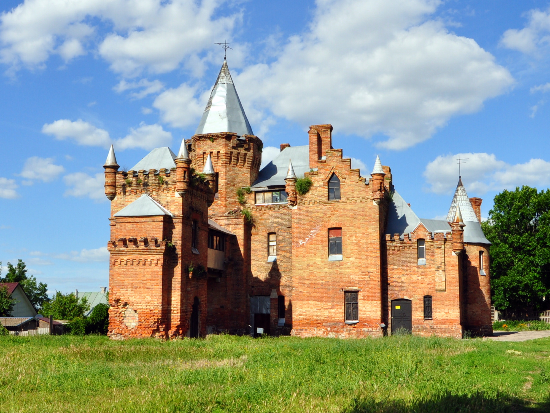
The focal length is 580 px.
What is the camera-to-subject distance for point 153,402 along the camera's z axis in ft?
31.9

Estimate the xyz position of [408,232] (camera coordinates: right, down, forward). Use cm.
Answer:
(815, 164, 3579)

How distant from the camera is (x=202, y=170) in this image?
126 ft

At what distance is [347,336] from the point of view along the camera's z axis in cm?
3264

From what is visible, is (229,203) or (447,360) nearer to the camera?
(447,360)

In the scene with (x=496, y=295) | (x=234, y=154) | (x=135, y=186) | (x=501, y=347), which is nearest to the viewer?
(x=501, y=347)

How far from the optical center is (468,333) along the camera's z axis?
34693 millimetres

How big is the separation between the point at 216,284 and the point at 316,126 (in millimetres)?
11474

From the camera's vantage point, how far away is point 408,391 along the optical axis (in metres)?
11.0

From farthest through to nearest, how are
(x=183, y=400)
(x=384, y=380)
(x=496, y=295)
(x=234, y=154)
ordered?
1. (x=496, y=295)
2. (x=234, y=154)
3. (x=384, y=380)
4. (x=183, y=400)

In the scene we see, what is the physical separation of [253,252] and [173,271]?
8.73m

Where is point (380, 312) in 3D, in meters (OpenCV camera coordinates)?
(5.98, 6.07, 33.09)

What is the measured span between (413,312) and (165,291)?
50.3 ft

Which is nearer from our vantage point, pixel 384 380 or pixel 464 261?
pixel 384 380

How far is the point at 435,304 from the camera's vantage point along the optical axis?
114 ft

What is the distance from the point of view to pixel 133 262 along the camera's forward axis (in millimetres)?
28504

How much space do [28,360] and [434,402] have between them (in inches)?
441

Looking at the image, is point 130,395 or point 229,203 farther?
point 229,203

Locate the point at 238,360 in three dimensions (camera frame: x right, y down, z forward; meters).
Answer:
(-1.08, 4.50, 16.79)

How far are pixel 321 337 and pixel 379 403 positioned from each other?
75.7 ft

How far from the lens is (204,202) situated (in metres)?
32.6

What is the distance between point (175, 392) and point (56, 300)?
47.1m

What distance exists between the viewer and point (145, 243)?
28415mm
